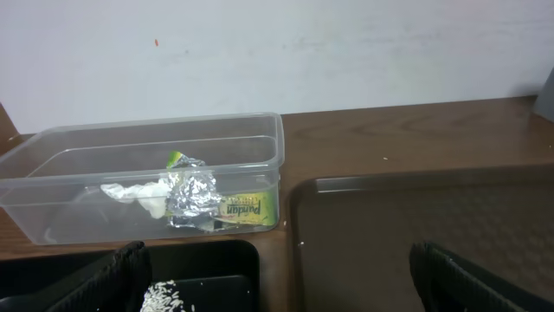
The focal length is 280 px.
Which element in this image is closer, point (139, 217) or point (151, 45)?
point (139, 217)

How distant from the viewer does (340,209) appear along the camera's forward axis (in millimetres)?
350

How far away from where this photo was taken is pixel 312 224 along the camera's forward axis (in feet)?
1.09

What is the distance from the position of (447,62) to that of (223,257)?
601 millimetres

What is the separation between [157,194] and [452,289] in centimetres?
28.3

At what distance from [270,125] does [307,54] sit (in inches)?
10.65

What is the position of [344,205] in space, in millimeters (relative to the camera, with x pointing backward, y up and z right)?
(-356, -62, 83)

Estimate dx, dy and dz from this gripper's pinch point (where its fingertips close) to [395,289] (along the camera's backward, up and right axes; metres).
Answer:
(-0.159, -0.086, 0.106)

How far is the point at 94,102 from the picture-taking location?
0.60 m

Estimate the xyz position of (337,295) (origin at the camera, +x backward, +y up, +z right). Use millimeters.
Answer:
(-253, -125, 52)

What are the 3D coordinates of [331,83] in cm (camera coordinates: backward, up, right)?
(-60.3, 15.7, 11.2)

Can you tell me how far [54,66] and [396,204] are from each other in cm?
67.8

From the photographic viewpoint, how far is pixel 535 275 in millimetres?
257

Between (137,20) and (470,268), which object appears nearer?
(470,268)

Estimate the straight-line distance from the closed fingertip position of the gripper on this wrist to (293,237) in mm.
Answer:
229

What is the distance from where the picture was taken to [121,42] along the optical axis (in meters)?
0.54

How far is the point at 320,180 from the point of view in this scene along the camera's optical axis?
1.255 feet

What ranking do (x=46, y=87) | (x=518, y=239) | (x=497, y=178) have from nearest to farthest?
(x=518, y=239) < (x=497, y=178) < (x=46, y=87)

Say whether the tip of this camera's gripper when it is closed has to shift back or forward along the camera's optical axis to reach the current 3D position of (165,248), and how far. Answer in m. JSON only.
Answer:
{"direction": "forward", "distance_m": 0.171}

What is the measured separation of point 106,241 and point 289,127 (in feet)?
1.19

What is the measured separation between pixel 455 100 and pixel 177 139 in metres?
0.60

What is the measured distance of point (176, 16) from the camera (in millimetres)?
526

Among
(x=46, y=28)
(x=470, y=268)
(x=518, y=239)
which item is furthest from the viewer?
(x=46, y=28)

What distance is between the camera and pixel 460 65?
59.7 centimetres

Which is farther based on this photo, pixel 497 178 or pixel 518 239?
pixel 497 178

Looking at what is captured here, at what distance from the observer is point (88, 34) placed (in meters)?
0.53

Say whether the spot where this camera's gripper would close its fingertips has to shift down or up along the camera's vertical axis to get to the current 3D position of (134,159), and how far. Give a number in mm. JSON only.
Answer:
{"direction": "up", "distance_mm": 31}
